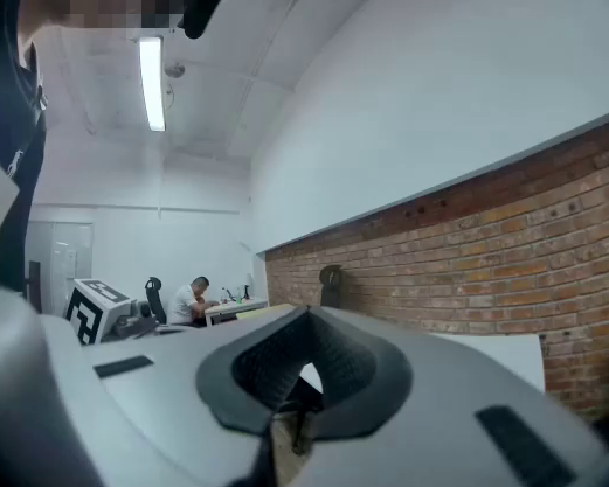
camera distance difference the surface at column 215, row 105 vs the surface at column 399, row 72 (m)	1.03
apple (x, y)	No apple visible.
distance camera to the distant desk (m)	1.92
